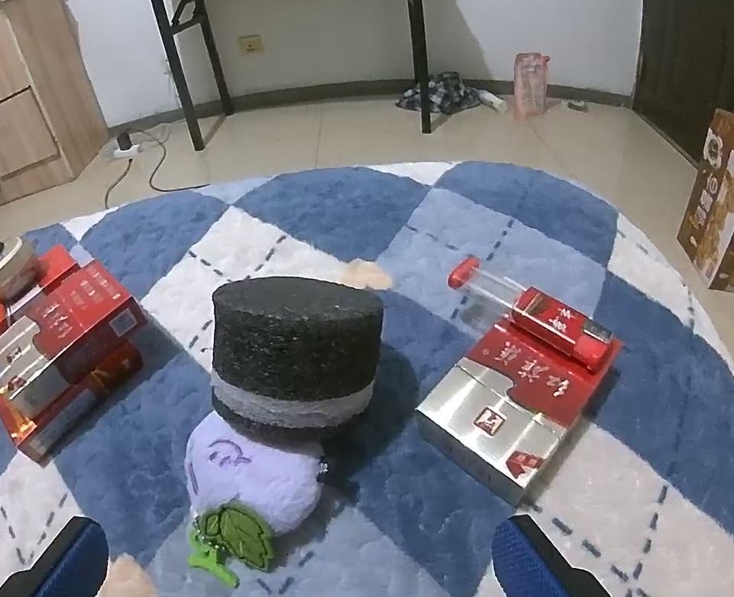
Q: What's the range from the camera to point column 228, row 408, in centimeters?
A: around 18.4 centimeters
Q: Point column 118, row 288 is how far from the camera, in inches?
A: around 9.5 inches
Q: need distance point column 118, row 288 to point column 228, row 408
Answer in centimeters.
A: around 11.5 centimeters
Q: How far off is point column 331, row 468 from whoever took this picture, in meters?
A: around 0.205 meters
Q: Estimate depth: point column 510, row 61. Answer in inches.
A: around 73.6 inches
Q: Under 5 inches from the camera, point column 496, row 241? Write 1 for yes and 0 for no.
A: 0
